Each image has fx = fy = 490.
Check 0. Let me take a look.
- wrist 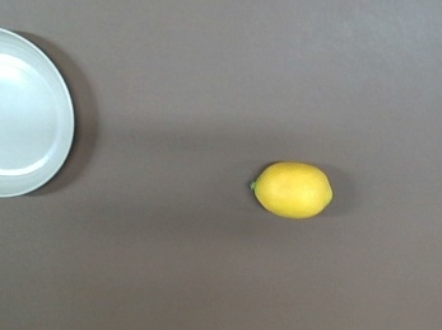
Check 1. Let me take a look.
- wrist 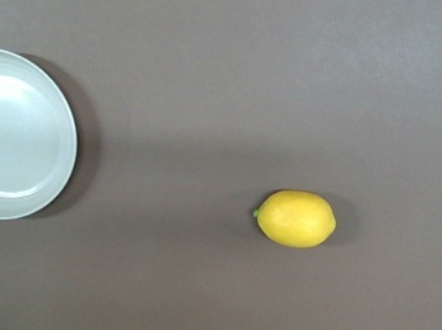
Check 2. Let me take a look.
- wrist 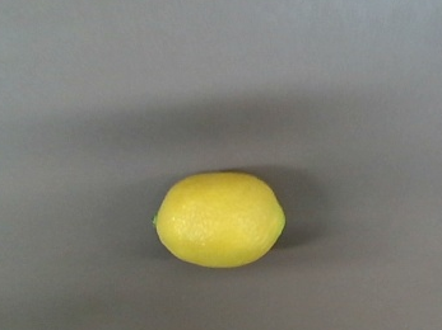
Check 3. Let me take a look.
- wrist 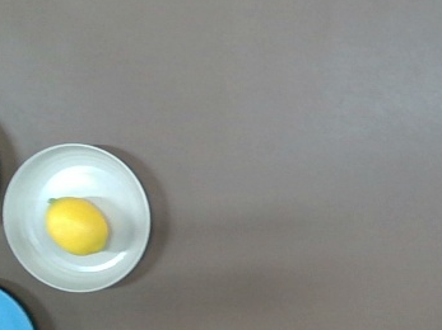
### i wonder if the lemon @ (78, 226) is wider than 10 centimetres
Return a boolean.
false

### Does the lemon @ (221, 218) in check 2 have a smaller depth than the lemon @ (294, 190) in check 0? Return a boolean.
true

